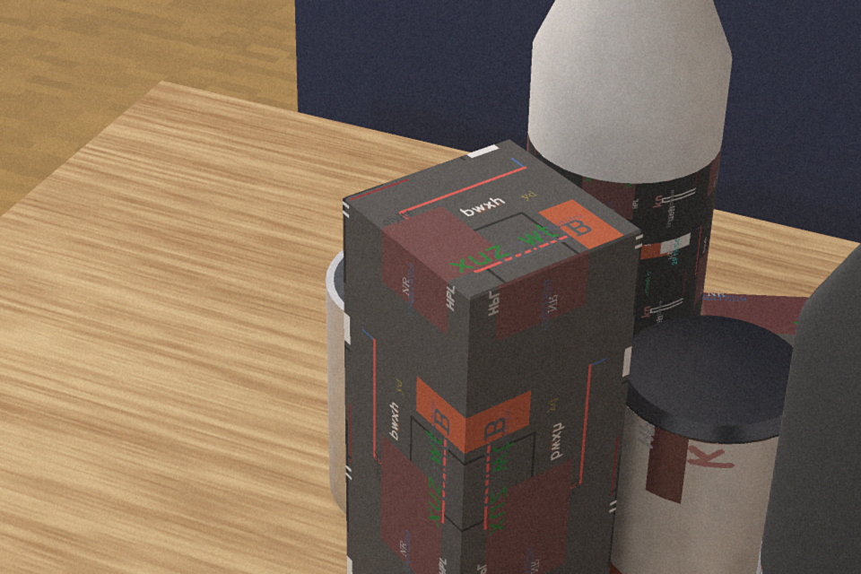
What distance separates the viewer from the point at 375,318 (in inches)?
24.14

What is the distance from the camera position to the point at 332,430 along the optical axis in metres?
0.74

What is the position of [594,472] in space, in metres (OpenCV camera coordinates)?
(0.057, 0.065, 0.640)

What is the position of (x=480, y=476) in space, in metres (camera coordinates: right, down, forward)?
(0.016, 0.063, 0.603)

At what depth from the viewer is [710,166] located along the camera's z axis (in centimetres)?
70.2

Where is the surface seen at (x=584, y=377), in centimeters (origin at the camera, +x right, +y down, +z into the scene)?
(5.1, 3.0, 61.0)

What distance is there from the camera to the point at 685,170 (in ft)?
2.27

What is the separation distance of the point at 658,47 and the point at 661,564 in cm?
18.9

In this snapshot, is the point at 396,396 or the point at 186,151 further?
the point at 186,151

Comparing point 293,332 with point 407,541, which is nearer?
point 407,541

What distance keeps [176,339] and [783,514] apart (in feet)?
1.40

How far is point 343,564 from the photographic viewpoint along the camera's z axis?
73.1 cm

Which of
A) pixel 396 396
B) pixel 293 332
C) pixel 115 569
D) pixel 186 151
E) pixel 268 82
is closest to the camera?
pixel 396 396

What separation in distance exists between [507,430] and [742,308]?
262mm

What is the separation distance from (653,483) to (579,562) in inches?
1.58

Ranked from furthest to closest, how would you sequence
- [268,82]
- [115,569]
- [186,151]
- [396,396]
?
[268,82], [186,151], [115,569], [396,396]

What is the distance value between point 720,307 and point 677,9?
0.20 meters

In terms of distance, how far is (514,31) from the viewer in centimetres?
117.4

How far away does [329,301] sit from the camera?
70.8cm

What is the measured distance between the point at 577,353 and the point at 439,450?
0.183 feet

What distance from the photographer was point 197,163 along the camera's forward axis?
985 mm

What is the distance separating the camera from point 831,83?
110.4 centimetres
